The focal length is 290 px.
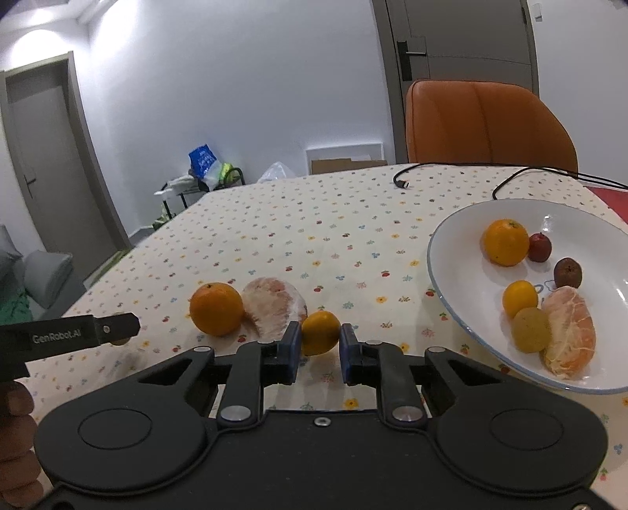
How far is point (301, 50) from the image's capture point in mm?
1351

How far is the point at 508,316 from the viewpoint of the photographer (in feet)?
0.546

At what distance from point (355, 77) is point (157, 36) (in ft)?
4.883

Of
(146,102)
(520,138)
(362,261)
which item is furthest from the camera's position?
(146,102)

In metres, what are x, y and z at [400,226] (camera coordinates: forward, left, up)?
(0.299, -0.081, 0.034)

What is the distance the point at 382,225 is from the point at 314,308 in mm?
134

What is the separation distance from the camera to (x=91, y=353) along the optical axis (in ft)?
0.681

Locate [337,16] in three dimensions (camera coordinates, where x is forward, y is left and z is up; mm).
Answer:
(1190, -78, 1329)

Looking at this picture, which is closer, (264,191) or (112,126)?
(264,191)

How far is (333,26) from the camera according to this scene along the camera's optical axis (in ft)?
4.035

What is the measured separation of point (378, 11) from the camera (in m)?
1.123

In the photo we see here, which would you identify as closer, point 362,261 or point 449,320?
point 449,320

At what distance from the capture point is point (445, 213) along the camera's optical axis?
312 millimetres

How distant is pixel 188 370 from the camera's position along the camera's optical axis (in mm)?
73

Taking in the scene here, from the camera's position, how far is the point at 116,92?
1674 millimetres

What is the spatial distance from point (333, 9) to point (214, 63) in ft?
2.664

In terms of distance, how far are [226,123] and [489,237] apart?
6.192 feet

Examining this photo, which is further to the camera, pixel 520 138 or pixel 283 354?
pixel 520 138

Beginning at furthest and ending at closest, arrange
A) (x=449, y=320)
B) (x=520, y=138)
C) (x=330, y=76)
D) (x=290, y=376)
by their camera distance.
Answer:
(x=330, y=76)
(x=520, y=138)
(x=449, y=320)
(x=290, y=376)

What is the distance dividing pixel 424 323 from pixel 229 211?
1.164 feet

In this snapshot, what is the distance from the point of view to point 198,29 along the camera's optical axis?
1.333 m

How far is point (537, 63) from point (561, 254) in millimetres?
1655

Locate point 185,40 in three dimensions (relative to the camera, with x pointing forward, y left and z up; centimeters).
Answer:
(138.5, 92.1, 147.0)
